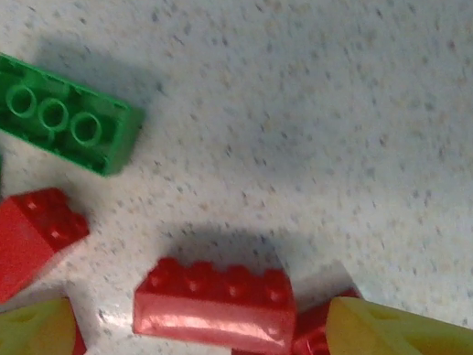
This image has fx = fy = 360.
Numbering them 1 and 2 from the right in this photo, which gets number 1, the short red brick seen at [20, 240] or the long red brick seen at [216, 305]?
The long red brick.

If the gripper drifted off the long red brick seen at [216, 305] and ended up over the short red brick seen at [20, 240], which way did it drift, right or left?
Left.

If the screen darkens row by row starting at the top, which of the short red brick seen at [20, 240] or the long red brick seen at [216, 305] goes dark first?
The short red brick.

